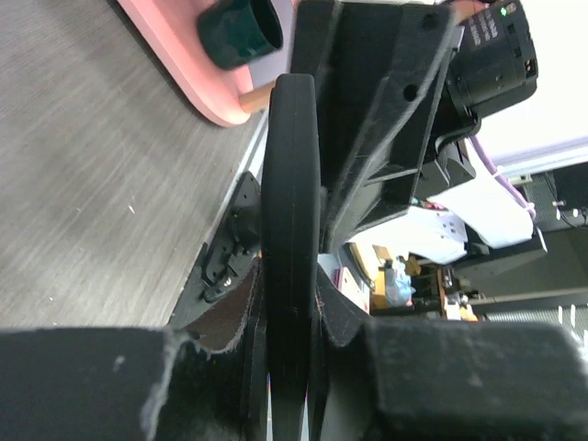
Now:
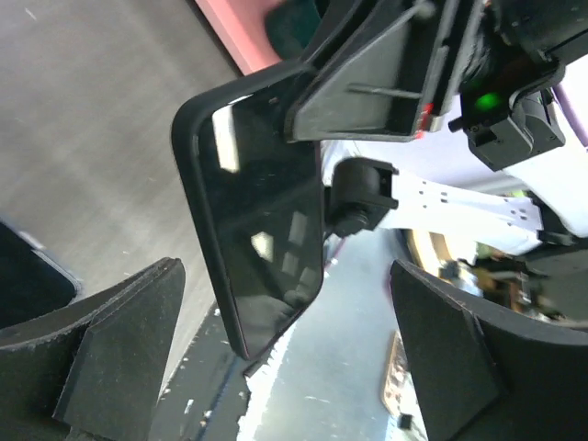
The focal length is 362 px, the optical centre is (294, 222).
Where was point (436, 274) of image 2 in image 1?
[377, 271]
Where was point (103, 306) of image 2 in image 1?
on the gripper
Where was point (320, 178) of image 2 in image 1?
moved
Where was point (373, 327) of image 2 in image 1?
hidden
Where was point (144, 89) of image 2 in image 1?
[64, 104]
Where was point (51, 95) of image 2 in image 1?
out of view
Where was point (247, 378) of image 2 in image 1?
hidden
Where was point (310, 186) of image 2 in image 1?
moved
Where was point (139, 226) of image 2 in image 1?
[68, 265]
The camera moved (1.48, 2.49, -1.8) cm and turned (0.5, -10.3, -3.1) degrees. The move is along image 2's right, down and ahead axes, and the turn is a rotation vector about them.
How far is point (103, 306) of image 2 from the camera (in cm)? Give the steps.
Match in image 1: it moves with the camera, so can't triangulate
Depth ≈ 9.2 cm
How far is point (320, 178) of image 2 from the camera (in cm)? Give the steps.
Match in image 1: it moved, so can't triangulate
Depth ≈ 18.9 cm
